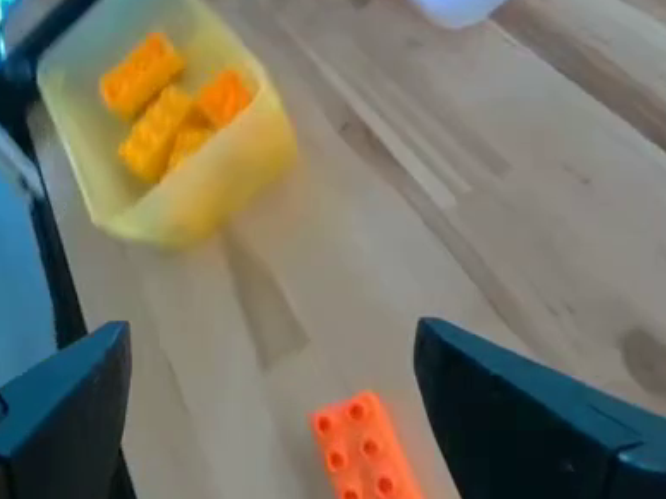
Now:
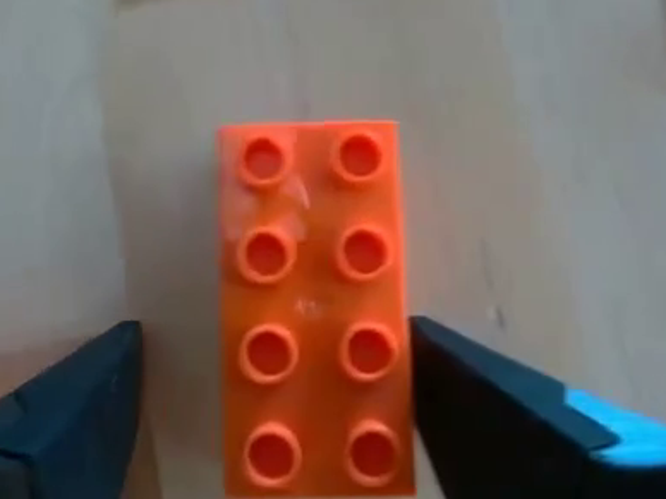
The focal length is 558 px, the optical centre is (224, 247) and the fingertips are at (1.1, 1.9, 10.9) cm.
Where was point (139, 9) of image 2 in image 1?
[272, 371]
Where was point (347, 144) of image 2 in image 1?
[352, 409]
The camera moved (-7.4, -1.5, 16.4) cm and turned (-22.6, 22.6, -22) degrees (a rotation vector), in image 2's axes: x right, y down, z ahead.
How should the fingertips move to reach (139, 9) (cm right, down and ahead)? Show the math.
Match in image 1: (272, 371)
Lens distortion: small
With the camera's turn undone = (272, 371) rotated by (22.6, -22.6, 22) degrees = (40, 116)
Parallax in y = 116 - 9 = 107 px
Pixels from centre = 116 - 247 = -131 px
Depth = (focal length * move down - pixels from centre * move ahead) / parallax = (558 * (-1.5) - (-131) * 16.4) / 107 = (-837 - (-2148.4)) / 107 = 1311.4 / 107 = 12.3 cm
Right of the camera = (x - centre x) * depth / focal length = (139 - 224) * 12.3 / 558 = -1.9 cm
Down from the camera = (y - centre y) * depth / focal length = (9 - 247) * 12.3 / 558 = -5.2 cm
Offset = (right, down, depth) - fingertips = (-1.9, -5.2, 12.3) - (1.1, 1.9, 10.9) = (-3.0, -7.1, 1.4) cm
If I closed now, would that point be between the fingertips? no
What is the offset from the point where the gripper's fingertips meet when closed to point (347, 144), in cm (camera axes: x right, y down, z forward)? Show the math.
Match in image 1: (352, 409)
Lens distortion: small
With the camera's turn undone = (352, 409) rotated by (22.6, -22.6, 22) degrees = (105, 179)
Parallax in x = 105 - 347 = -242 px
Pixels from centre = 105 - 224 = -119 px
Depth = (focal length * move right - pixels from centre * move ahead) / parallax = (558 * (-7.4) - (-119) * 16.4) / (-242) = (-4129.2 - (-1951.6)) / (-242) = -2177.6 / (-242) = 9.0 cm
Right of the camera = (x - centre x) * depth / focal length = (347 - 224) * 9.0 / 558 = 2.0 cm
Down from the camera = (y - centre y) * depth / focal length = (144 - 247) * 9.0 / 558 = -1.7 cm
Offset = (right, down, depth) - fingertips = (2.0, -1.7, 9.0) - (1.1, 1.9, 10.9) = (0.9, -3.6, -1.9) cm
If I closed now, would that point be between the fingertips? no
